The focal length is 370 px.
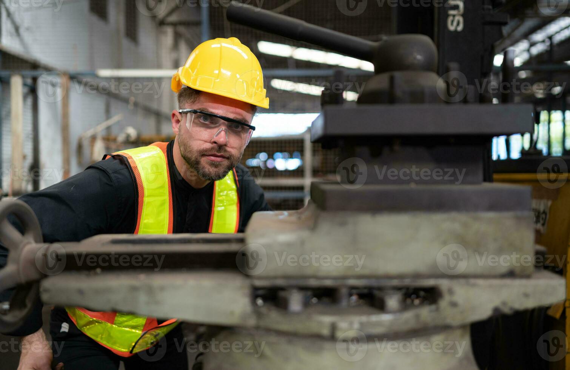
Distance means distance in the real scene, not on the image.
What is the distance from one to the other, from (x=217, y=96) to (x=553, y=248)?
1.64 m

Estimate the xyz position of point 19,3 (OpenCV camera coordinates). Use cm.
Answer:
(-397, -272, 551)

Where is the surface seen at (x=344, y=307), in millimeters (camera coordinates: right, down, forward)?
(127, 259, 778)

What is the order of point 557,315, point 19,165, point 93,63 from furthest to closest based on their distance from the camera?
point 93,63
point 19,165
point 557,315

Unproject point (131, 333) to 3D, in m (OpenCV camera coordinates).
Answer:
(-0.62, 0.60, 1.49)

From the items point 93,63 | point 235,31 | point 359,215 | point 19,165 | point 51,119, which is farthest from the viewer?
point 235,31

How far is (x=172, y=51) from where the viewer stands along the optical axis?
1113 cm

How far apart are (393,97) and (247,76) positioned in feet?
3.02

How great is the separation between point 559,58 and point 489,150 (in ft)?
35.0

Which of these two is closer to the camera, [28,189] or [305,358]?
[305,358]

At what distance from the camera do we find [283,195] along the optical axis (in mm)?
5684

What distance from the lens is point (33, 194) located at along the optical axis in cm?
123

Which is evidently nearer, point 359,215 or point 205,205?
point 359,215

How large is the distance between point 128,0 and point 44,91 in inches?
179

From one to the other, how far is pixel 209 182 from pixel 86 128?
6.63 meters

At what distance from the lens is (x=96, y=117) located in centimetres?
765

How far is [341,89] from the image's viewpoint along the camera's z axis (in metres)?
0.84

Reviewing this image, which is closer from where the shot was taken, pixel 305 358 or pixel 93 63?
pixel 305 358

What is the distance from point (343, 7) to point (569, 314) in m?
8.02

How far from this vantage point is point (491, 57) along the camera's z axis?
1.45 meters

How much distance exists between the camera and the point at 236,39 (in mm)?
1658

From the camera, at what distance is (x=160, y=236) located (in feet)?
3.20

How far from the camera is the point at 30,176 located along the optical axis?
17.9 feet
